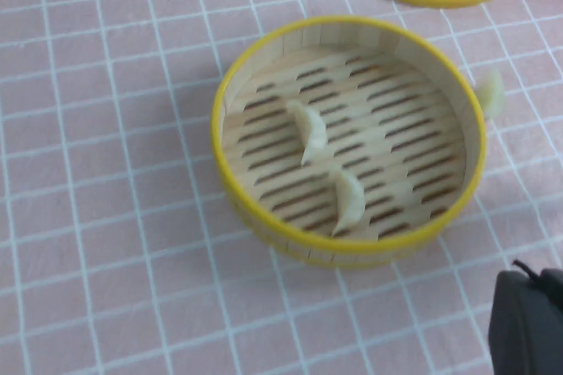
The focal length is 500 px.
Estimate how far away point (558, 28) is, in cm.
52.7
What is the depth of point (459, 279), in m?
0.419
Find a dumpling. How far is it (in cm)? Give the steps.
Location: (308, 119)
Edge pixels: (302, 103), (316, 153)
Apparent size = sqrt((316 - 302)^2 + (153 - 103)^2) = 52 px
True size ≈ 4.6 cm
Depth = focal length * true size / apparent size = 500 * 4.6 / 52 = 44.2 cm
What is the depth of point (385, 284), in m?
0.411
